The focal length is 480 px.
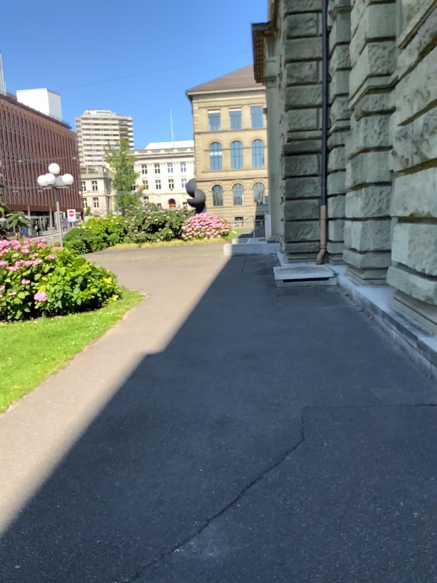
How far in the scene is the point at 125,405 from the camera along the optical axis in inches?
151

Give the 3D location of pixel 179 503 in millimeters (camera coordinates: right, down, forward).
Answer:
(-198, 1146, 2523)

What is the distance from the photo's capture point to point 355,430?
3.20m

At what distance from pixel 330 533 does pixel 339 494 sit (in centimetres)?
32

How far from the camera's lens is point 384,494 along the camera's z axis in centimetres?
249

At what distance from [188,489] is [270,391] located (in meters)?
1.46

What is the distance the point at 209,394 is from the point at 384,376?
5.01ft

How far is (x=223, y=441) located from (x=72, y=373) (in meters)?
2.18

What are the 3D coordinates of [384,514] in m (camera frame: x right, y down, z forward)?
(0.81, 1.12, 2.33)

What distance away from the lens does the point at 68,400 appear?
4023 mm

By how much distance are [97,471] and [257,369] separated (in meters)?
1.98

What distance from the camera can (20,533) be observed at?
92.4 inches

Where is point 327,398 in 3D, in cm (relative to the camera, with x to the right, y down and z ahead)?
(86, 88, 375)

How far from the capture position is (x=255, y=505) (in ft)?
8.11

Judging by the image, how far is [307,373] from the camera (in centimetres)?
431

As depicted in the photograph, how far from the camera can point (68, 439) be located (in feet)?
10.9

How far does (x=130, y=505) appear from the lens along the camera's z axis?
8.28ft
